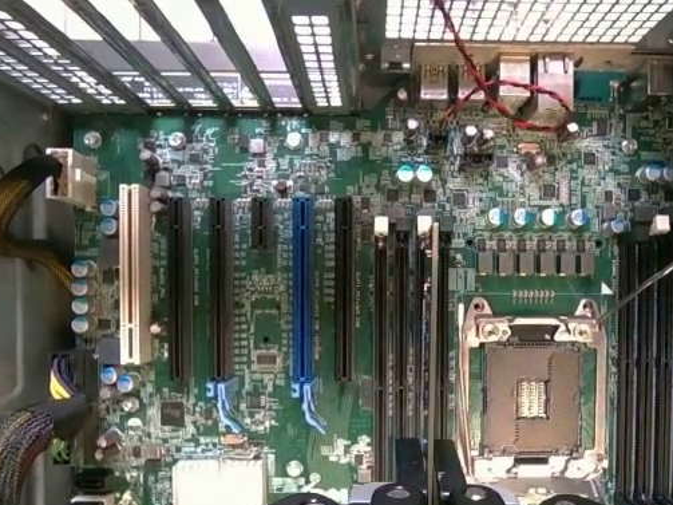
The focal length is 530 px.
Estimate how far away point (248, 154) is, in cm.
26.5
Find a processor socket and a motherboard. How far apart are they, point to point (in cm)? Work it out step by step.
Processor socket: pixel (531, 397), depth: about 27.0 cm
Motherboard: pixel (265, 154), depth: about 26.5 cm
Difference across the image: about 18.3 cm
Depth difference = 27.0 - 26.5 = 0.5 cm
Straight-line distance = sqrt(difference across the image^2 + depth difference^2) = sqrt(18.3^2 + 0.5^2) = 18.3 cm
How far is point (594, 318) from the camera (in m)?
0.27
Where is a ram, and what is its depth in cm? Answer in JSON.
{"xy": [431, 352], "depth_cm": 25.6}
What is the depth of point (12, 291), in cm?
23.0
